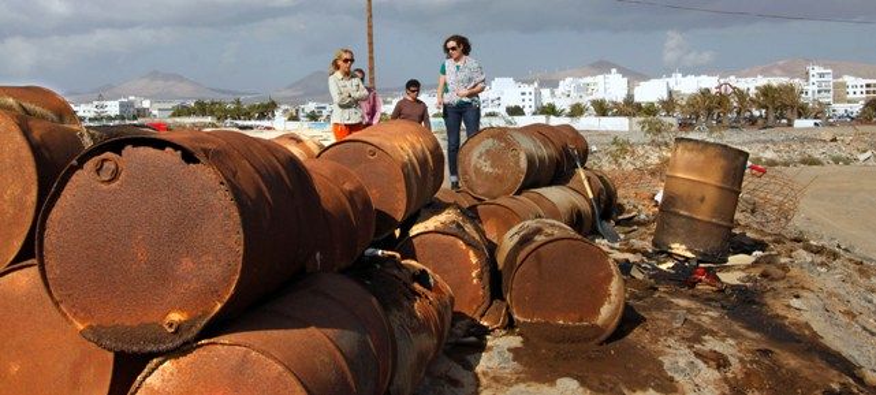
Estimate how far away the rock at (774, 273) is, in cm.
779.3
